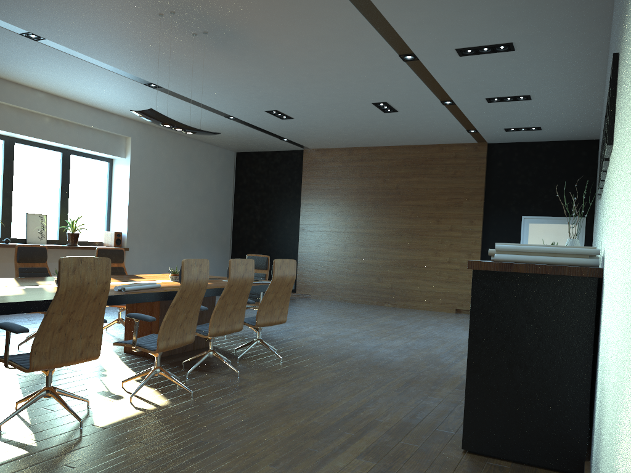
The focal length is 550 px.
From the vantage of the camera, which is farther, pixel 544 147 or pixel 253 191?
pixel 253 191

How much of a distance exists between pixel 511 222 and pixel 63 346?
32.6 ft

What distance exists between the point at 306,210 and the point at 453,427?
995 cm

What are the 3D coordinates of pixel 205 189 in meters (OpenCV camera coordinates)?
(-2.74, -1.80, 13.60)

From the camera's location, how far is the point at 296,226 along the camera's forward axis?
13.8m

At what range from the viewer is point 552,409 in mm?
3262

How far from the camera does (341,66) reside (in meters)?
7.31

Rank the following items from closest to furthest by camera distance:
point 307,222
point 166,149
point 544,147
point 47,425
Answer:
point 47,425 → point 544,147 → point 166,149 → point 307,222

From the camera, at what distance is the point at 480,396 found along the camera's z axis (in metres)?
3.45

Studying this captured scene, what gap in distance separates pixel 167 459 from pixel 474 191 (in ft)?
32.8

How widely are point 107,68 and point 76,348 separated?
5.67m

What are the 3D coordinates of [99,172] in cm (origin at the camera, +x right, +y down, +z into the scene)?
(-447, -185, 1129)

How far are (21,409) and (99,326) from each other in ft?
2.29

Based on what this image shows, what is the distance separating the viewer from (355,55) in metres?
6.89

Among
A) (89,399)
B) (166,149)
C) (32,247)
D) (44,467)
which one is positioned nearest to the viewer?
(44,467)

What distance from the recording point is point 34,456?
10.1ft

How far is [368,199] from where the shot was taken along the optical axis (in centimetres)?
1284

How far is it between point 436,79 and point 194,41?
3.33 m

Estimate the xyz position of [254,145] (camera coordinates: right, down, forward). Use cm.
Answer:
(-151, -287, 1343)

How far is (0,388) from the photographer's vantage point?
172 inches

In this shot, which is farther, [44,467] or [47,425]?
[47,425]

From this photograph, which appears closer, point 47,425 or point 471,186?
point 47,425

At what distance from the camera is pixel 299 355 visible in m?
6.38
